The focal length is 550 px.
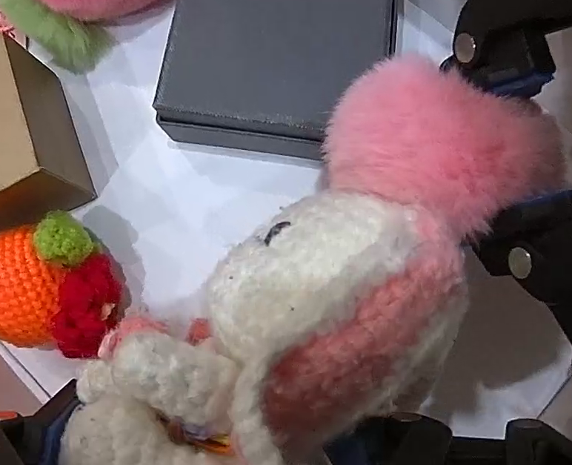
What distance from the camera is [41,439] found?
0.10 m

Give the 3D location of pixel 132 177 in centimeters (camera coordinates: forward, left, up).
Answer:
(20.1, 5.6, 2.1)

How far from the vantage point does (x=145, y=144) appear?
20.2cm

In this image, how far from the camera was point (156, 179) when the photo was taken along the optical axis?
0.20 m

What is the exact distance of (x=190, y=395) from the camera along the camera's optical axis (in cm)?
10.4

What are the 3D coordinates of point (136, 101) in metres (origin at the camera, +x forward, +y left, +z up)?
(0.203, 0.055, 0.050)

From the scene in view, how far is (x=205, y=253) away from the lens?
19.6 centimetres

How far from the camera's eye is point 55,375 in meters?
0.20

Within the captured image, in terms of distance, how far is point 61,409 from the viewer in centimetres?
11.0

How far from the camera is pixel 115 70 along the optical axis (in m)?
0.20

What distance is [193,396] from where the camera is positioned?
104 mm
